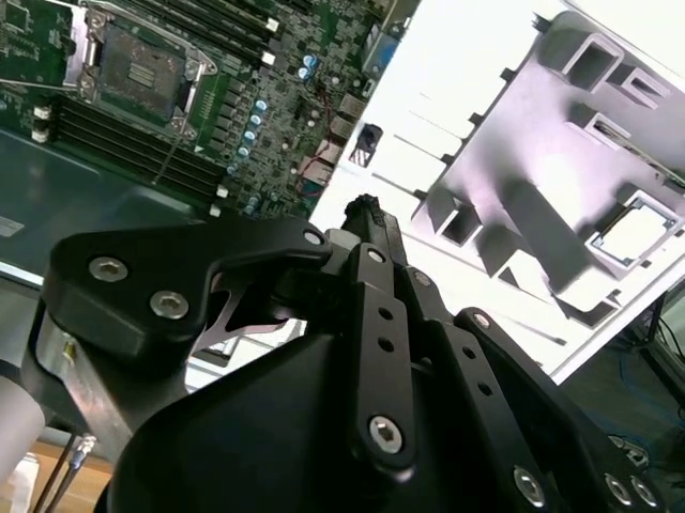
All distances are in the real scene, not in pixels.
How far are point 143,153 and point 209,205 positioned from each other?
68 mm

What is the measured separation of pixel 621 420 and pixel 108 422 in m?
2.202

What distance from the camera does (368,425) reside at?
0.065m

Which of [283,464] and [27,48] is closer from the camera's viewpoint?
[283,464]

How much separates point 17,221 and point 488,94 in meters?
0.355

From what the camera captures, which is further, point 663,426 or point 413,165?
point 663,426

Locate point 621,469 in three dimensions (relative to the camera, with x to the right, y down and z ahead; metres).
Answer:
(0.057, 0.044, 0.085)

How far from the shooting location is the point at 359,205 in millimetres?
162

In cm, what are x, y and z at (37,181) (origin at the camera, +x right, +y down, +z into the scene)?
(-22.9, -5.5, 31.7)

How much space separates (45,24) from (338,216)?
279mm

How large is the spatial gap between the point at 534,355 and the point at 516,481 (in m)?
0.471

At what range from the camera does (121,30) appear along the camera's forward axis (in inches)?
11.96

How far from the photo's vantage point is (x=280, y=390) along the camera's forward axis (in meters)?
0.073

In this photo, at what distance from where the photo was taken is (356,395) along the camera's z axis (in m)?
0.069

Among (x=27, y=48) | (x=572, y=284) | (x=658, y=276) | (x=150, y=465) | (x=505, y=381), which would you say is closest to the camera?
(x=150, y=465)

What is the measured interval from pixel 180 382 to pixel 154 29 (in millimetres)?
312

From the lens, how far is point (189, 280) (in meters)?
0.082

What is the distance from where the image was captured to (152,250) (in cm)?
8.5

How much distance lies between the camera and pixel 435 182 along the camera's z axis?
0.379m

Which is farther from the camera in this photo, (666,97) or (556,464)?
(666,97)

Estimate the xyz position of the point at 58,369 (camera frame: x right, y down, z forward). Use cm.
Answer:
(-5.4, 2.2, 7.9)

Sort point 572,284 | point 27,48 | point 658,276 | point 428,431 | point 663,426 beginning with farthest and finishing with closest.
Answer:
1. point 663,426
2. point 658,276
3. point 27,48
4. point 572,284
5. point 428,431

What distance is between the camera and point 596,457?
0.084 metres
